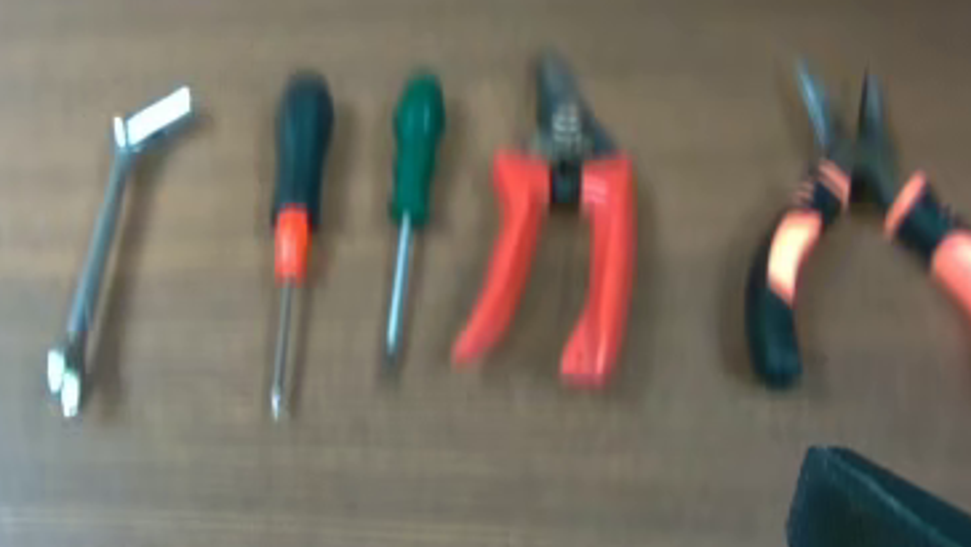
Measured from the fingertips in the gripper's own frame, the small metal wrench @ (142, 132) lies 9.3 cm to the left, 5.9 cm down and 24.6 cm forward.
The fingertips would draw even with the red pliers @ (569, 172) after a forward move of 21.5 cm.
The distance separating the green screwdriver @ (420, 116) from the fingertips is 24.5 cm.
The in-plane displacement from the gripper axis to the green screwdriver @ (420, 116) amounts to 1.6 cm to the right and 4.9 cm down.
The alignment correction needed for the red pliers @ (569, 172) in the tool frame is 7.0 cm to the right and 6.1 cm down.
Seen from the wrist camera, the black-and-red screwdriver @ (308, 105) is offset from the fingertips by 2.7 cm to the left.
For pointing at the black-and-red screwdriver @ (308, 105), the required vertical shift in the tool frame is down.
